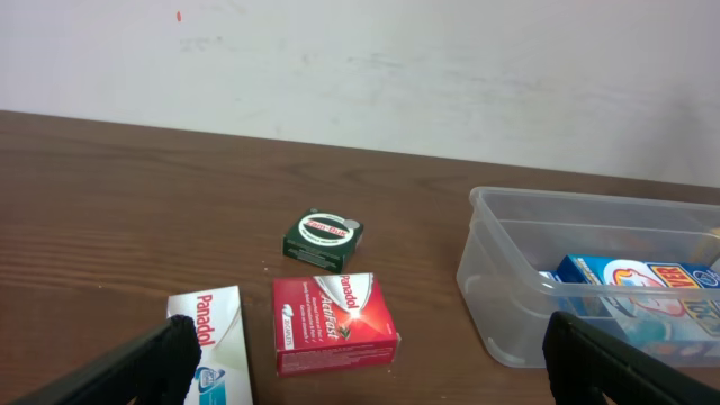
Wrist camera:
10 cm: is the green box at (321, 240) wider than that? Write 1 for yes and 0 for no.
0
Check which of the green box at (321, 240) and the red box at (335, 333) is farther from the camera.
The green box is the farther one.
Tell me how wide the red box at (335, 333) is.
8.6 cm, roughly.
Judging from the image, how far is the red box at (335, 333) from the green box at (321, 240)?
I get 11.5 cm.
